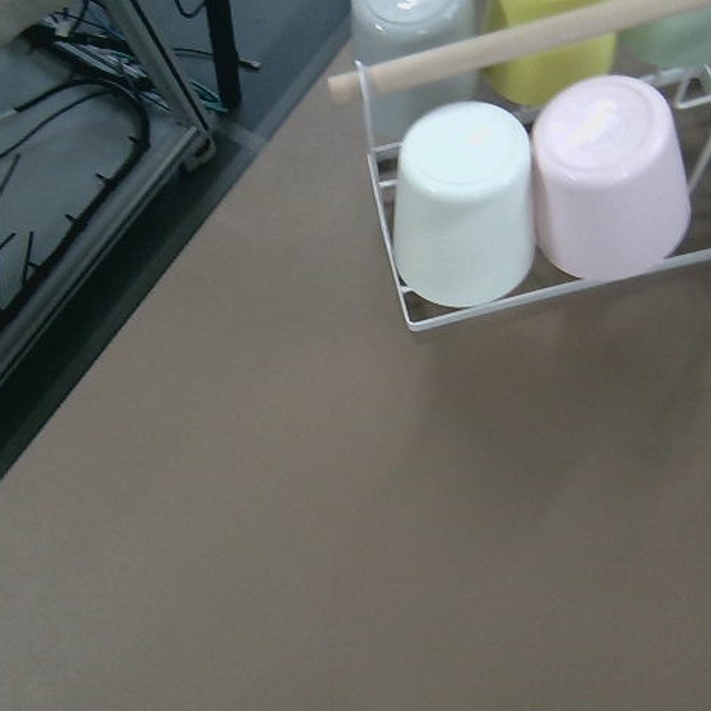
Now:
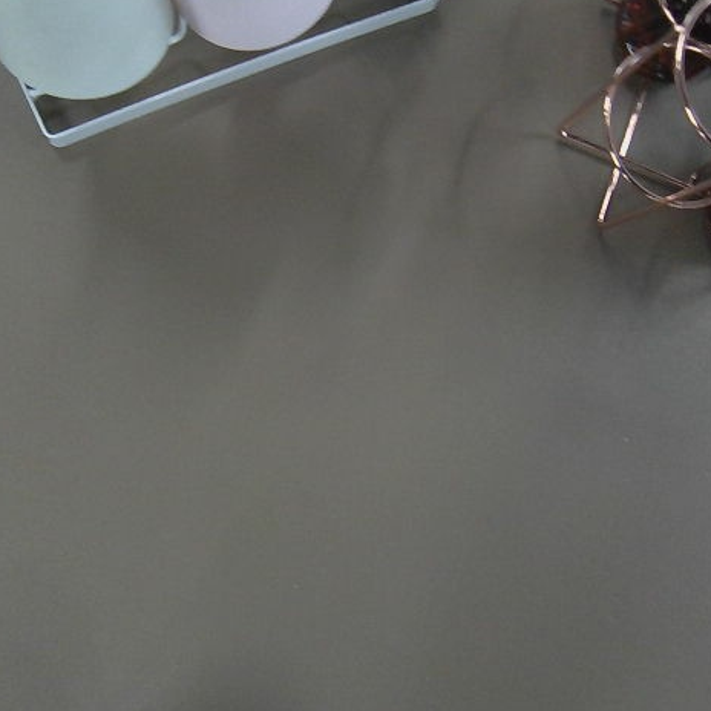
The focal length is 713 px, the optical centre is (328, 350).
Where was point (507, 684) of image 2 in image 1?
out of view
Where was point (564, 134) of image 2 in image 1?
out of view
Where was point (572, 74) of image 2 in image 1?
out of view
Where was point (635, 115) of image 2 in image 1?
out of view
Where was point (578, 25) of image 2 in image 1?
out of view
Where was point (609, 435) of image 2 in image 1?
out of view
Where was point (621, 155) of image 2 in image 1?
out of view
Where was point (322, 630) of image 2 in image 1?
out of view
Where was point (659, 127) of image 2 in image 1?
out of view
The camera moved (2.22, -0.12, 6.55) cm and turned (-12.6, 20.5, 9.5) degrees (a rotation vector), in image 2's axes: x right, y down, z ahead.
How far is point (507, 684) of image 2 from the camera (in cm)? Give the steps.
Same point in image 1: out of view, so can't triangulate
Estimated depth ~ 37.8 cm
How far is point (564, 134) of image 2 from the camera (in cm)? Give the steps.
Same point in image 1: out of view, so can't triangulate
Estimated depth ~ 40.3 cm
